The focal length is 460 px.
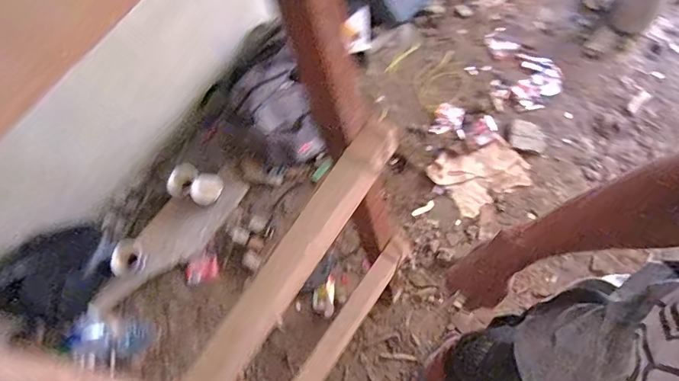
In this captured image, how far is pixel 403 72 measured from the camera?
1.464 m

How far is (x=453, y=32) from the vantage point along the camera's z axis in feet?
4.999

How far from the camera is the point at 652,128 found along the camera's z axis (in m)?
1.446

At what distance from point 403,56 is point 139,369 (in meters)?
1.182

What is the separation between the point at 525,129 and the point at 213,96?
949mm

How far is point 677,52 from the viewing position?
58.87 inches

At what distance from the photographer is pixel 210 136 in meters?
1.354

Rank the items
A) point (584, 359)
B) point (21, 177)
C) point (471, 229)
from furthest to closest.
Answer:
point (471, 229), point (21, 177), point (584, 359)

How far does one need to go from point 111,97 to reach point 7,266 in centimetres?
48.4

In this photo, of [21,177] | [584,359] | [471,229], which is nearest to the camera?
[584,359]

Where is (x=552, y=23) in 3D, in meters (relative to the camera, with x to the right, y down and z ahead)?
(0.702, -0.551, 1.529)

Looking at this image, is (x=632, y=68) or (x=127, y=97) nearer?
(x=127, y=97)

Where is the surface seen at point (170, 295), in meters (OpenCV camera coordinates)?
(-0.466, 0.289, 1.280)

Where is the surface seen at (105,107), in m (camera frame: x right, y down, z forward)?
(-0.616, -0.218, 1.223)

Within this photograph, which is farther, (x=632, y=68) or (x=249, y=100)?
(x=632, y=68)

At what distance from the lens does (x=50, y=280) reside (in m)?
1.185

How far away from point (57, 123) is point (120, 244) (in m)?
0.348

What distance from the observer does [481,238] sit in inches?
53.30

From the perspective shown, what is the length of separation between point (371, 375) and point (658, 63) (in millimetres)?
1326

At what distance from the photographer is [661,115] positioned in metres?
1.460

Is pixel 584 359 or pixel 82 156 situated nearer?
pixel 584 359

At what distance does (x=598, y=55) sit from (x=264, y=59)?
1.065 metres

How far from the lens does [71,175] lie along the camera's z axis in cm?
122.4
